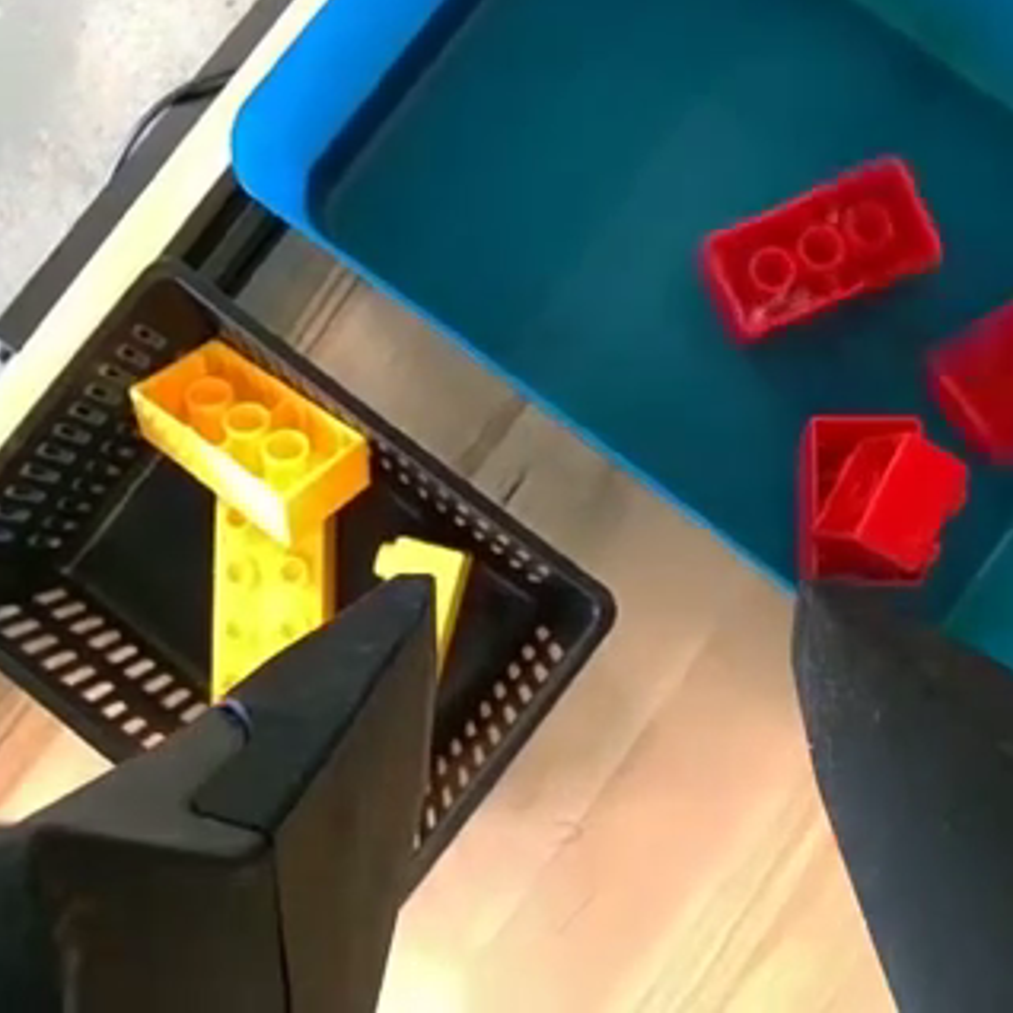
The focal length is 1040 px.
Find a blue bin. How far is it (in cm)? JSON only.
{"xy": [619, 46], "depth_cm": 33.4}
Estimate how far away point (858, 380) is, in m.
0.326
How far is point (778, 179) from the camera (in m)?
0.331
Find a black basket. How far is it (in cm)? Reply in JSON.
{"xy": [62, 571], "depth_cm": 31.5}
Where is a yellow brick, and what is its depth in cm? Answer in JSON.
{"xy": [224, 418], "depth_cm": 29.1}
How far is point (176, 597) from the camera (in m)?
0.318
